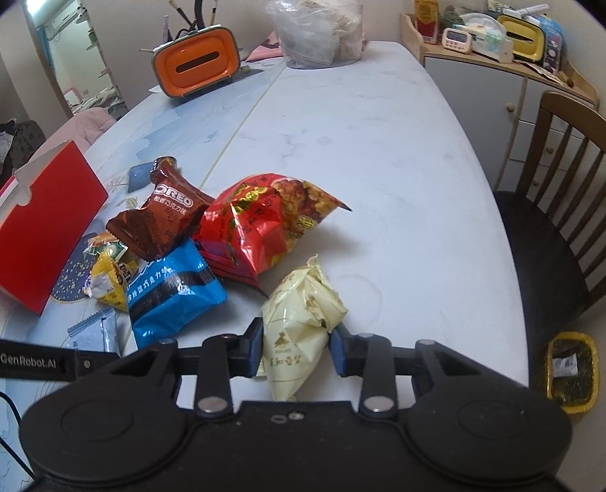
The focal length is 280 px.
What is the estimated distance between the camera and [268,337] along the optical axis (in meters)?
0.12

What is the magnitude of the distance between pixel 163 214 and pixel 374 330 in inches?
6.89

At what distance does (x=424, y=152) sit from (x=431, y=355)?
26.1cm

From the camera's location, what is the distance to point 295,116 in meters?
0.36

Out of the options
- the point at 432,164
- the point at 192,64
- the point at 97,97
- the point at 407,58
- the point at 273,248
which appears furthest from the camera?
the point at 97,97

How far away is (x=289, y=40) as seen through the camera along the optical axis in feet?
1.58

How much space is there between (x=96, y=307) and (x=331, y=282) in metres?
0.22

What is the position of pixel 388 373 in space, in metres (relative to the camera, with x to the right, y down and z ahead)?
(0.025, 0.032, 0.070)

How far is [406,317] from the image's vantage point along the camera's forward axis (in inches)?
6.73

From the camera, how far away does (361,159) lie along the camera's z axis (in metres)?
0.28

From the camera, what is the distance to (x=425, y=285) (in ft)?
0.60

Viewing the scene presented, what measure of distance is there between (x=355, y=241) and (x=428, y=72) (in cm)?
58.1

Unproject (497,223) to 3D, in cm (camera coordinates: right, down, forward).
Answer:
(17.4, -2.9, 19.9)

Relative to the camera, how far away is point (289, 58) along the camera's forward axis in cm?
52.6

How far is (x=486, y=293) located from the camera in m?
0.17

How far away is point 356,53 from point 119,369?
26.83 inches

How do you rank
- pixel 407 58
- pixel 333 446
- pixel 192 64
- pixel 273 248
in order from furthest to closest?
pixel 407 58, pixel 192 64, pixel 273 248, pixel 333 446

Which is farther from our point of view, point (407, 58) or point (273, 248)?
point (407, 58)

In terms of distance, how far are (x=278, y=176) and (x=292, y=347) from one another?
0.369 feet

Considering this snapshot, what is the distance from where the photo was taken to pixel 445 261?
0.19 m

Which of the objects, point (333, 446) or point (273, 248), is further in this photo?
point (273, 248)

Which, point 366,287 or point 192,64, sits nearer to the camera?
point 366,287

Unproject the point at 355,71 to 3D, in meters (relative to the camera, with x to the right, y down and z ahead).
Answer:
(0.117, -0.376, 0.470)
